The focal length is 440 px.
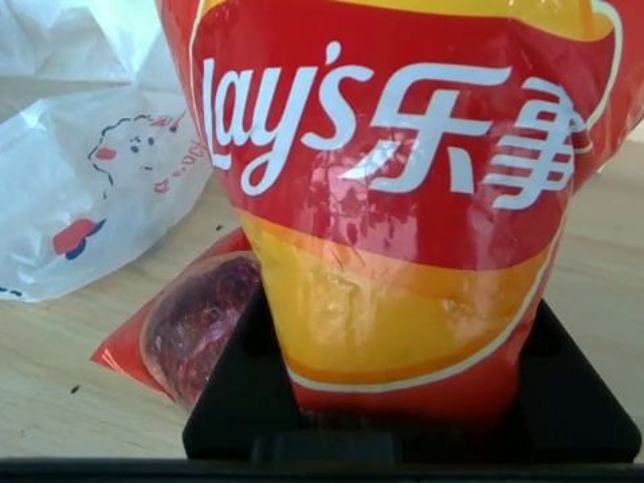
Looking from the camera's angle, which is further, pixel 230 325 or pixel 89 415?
pixel 89 415

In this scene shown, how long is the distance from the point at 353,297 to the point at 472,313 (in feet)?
0.057

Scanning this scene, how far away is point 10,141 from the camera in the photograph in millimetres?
233

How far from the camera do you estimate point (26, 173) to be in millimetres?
234

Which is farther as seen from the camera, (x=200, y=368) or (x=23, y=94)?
(x=23, y=94)

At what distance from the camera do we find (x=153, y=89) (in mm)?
298

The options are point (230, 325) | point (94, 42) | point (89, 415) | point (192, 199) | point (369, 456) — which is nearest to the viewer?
point (369, 456)

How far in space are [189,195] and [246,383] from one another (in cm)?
26.6

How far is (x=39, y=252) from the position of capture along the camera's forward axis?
0.808 ft

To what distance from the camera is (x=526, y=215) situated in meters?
0.060

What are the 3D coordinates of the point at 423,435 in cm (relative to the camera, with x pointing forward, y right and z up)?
(6.9, 1.6, -3.1)

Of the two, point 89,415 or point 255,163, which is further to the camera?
point 89,415

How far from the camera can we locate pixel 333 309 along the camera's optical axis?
0.205ft

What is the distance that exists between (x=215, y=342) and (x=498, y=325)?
0.235 ft

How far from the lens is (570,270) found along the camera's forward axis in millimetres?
300

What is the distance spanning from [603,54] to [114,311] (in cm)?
26.5

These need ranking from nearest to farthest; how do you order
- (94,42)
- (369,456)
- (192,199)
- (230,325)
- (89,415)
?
(369,456)
(230,325)
(89,415)
(192,199)
(94,42)

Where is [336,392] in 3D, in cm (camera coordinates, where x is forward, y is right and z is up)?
(6.6, 0.2, -2.3)

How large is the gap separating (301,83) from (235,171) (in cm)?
1.7

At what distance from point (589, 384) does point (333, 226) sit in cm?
5.2

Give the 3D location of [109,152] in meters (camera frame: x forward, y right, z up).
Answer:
(0.264, -0.122, 0.051)

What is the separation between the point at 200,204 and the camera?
13.52 inches

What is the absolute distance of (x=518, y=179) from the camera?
59 millimetres
